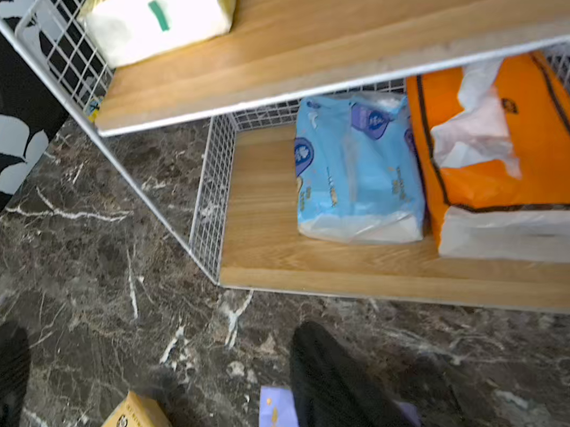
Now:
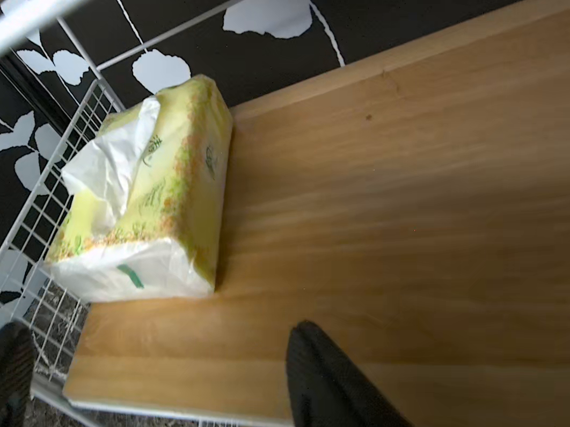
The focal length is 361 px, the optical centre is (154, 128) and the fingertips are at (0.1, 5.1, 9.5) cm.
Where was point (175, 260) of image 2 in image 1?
out of view
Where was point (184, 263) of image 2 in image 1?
out of view
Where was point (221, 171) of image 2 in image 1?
out of view
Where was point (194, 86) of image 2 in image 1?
out of view
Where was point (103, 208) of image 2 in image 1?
out of view
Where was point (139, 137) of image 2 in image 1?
out of view
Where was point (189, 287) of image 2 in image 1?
[209, 24]
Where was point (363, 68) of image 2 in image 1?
out of view
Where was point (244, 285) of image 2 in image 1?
[255, 22]
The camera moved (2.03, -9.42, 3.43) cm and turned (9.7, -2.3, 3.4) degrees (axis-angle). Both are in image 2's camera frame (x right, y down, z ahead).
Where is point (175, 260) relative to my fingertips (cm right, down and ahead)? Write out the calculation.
Match in image 1: out of view, so can't triangulate
Depth ~ 16.8 cm
Right of the camera ~ 1.0 cm
Down from the camera ~ 5.7 cm
From the fingertips = (right, down, depth) - fingertips = (1.0, 5.7, 16.8) - (0.1, 5.1, 9.5) = (0.9, 0.6, 7.3) cm
Between the fingers? no
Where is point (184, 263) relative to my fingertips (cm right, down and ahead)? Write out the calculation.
Match in image 1: out of view, so can't triangulate
Depth ~ 16.9 cm
Right of the camera ~ 1.4 cm
Down from the camera ~ 5.9 cm
From the fingertips = (right, down, depth) - fingertips = (1.4, 5.9, 16.9) - (0.1, 5.1, 9.5) = (1.3, 0.8, 7.4) cm
Between the fingers? no
